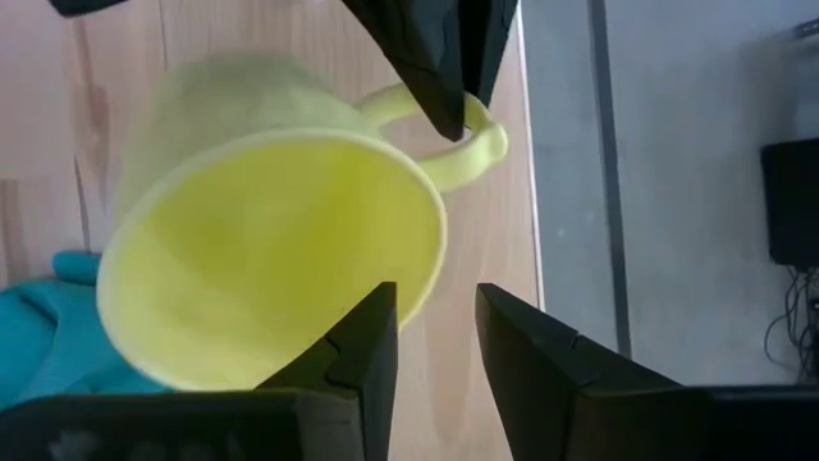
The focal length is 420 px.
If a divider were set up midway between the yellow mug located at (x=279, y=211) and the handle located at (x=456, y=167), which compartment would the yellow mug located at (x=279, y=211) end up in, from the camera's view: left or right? left
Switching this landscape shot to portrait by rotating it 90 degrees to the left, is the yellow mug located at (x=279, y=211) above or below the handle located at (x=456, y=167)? below
